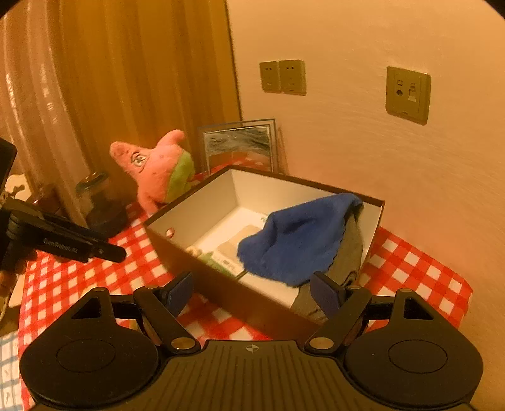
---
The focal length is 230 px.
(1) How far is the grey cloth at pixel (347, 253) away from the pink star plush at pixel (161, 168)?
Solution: Approx. 18.7 inches.
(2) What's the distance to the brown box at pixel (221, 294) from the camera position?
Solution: Approx. 12.4 inches.
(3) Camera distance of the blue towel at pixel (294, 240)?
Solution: Approx. 15.6 inches.
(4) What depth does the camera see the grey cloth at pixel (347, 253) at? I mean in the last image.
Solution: Approx. 12.1 inches.
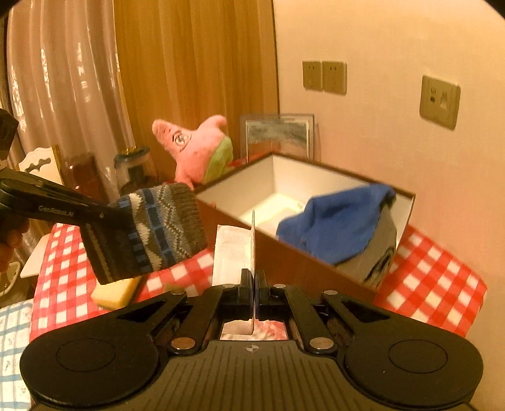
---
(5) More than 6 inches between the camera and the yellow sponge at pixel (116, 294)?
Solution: Yep.
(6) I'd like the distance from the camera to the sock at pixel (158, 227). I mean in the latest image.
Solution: Approx. 9.4 inches.
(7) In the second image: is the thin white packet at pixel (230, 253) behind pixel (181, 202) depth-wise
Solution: Nope.
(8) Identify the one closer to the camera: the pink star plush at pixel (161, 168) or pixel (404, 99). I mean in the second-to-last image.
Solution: Pixel (404, 99).
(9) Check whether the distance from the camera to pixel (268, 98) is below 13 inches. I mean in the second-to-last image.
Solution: Nope.
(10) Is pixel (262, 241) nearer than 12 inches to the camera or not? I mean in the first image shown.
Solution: Nope.
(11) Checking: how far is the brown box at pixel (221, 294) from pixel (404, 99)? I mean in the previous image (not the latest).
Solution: Approx. 17.0 inches.
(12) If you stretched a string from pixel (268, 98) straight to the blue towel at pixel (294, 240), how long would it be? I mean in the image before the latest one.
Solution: Approx. 17.0 inches.
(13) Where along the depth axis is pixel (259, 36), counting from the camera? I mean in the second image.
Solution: Approx. 23.4 inches.
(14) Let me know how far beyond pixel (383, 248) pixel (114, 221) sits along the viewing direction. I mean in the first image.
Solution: Approx. 4.9 inches.
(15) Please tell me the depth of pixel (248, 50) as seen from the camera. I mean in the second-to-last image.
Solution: Approx. 22.3 inches.
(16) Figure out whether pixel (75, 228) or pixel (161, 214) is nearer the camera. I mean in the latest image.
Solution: Pixel (161, 214).
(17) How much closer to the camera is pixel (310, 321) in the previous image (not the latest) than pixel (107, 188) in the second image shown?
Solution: 13.4 inches.
